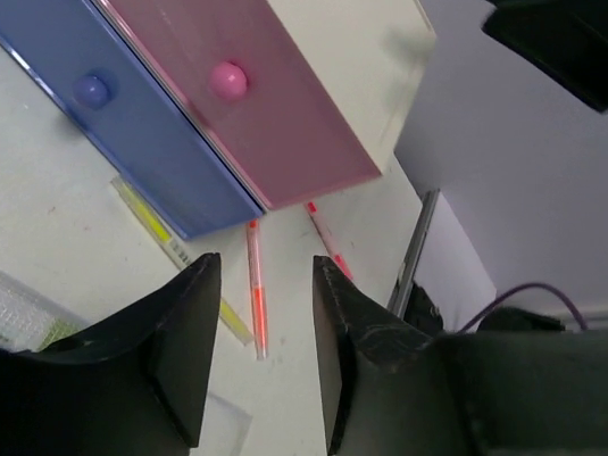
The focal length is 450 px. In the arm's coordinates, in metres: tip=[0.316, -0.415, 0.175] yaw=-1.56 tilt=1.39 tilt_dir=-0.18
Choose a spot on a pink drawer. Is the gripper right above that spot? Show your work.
Pink drawer: pixel (184, 0)
Going straight down, the gripper lands at: (70, 322)
Gap right in the picture ≈ -0.030 m (measured in the arm's xy plane; from this camera angle, the point appears right of the landing spot)
Gap up in the picture ≈ 0.120 m
Picture right, in the arm's axes = (cos(yaw), sin(yaw)) = (cos(-1.56), sin(-1.56)) = (0.011, -1.000)
Picture up, in the arm's axes = (-sin(yaw), cos(yaw)) = (1.000, 0.011)
Move = gap right × picture right + gap up × picture up = -0.030 × (0.011, -1.000) + 0.120 × (1.000, 0.011) = (0.120, 0.031) m
Goal = tip + move = (0.316, -0.415) + (0.120, 0.031) = (0.436, -0.384) m
Length of the move = √(0.120² + 0.031²) = 0.124 m
Lined up (within 0.02 m)? 0.124 ≥ 0.02, so no
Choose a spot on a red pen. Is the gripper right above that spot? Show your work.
Red pen: pixel (318, 222)
Going straight down, the gripper lands at: (70, 322)
Gap right in the picture ≈ 0.213 m
Gap up in the picture ≈ 0.127 m
Picture right, in the arm's axes = (cos(yaw), sin(yaw)) = (cos(-1.56), sin(-1.56)) = (0.011, -1.000)
Picture up, in the arm's axes = (-sin(yaw), cos(yaw)) = (1.000, 0.011)
Move = gap right × picture right + gap up × picture up = 0.213 × (0.011, -1.000) + 0.127 × (1.000, 0.011) = (0.129, -0.212) m
Goal = tip + move = (0.316, -0.415) + (0.129, -0.212) = (0.445, -0.627) m
Length of the move = √(0.129² + (-0.212)²) = 0.248 m
Lined up (within 0.02 m)? 0.248 ≥ 0.02, so no
